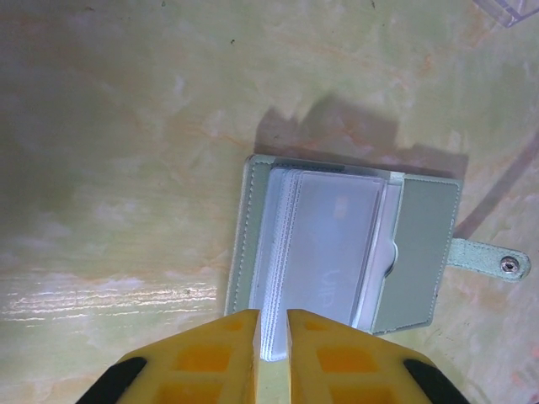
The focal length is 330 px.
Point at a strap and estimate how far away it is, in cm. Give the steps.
Position in the image: (488, 263)
Edges: (486, 273), (493, 244)
Size in pixels = sqrt((493 - 486)^2 + (273 - 244)^2) = 30 px
Actual size ≈ 2.1 cm
Depth = focal length * actual size / size in pixels = 330 * 2.1 / 30 = 23.1 cm
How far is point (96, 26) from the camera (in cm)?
11.1
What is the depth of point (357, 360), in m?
0.07
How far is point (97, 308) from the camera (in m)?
0.13
